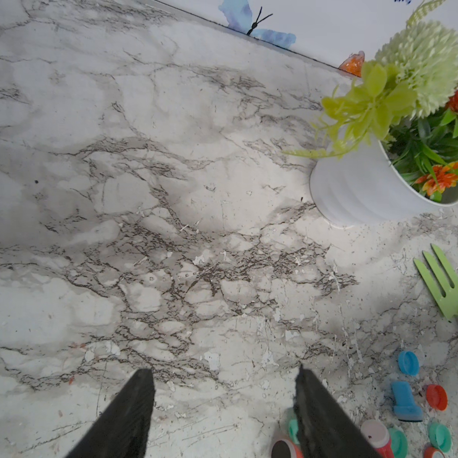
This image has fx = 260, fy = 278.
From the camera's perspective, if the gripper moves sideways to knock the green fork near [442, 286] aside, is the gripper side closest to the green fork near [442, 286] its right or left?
right
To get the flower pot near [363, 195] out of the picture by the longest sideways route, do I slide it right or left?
left
